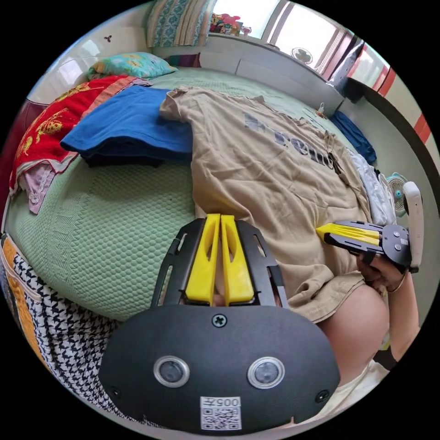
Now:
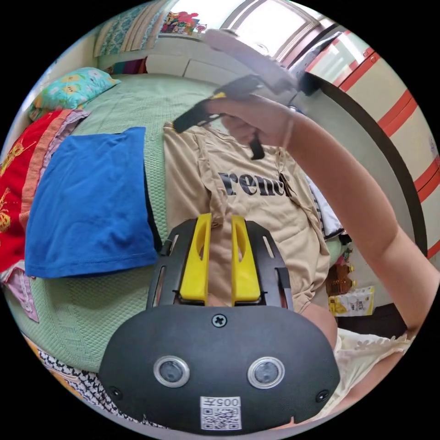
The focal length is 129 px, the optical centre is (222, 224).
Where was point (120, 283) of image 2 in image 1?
[154, 179]
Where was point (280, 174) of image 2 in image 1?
[329, 153]
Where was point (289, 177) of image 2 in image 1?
[337, 158]
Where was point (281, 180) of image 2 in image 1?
[330, 158]
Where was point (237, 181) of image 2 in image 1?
[289, 140]
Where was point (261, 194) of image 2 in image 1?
[312, 158]
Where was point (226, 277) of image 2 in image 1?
[275, 207]
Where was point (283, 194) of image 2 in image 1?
[332, 169]
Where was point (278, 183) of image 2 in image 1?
[327, 158]
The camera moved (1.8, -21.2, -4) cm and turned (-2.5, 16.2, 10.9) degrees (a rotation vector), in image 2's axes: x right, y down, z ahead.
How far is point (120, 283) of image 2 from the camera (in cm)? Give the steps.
Match in image 1: (154, 179)
Lens distortion: too large to triangulate
Estimated depth ≈ 23.1 cm
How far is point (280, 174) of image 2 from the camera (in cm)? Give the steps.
Match in image 1: (329, 153)
Lens distortion: too large to triangulate
Estimated depth ≈ 61.9 cm
